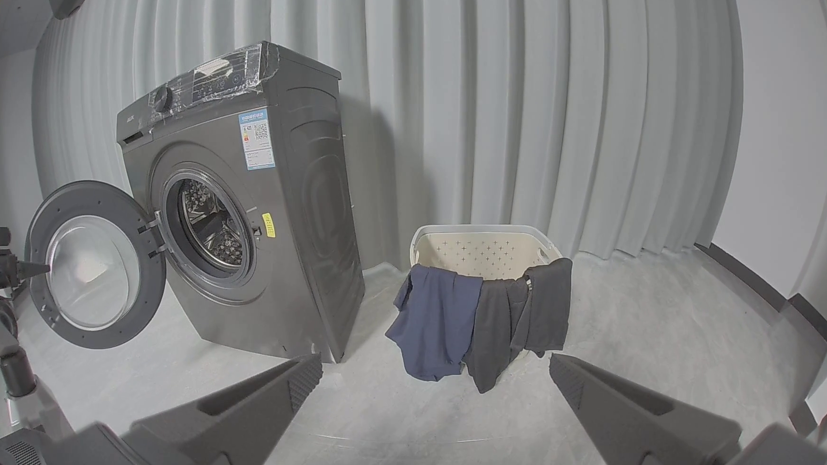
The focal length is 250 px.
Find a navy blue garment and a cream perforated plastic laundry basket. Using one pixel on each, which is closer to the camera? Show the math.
Navy blue garment: at (433, 319), depth: about 54.9 cm
Cream perforated plastic laundry basket: at (486, 249), depth: about 78.4 cm
Comparison: 54.9 < 78.4
Closer to the camera: navy blue garment
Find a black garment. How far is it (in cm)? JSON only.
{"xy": [525, 315], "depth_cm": 54.5}
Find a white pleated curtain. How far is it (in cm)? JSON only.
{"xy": [506, 59], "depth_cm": 75.4}
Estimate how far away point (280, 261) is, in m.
0.505
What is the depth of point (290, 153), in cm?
45.1
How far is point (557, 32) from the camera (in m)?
0.702
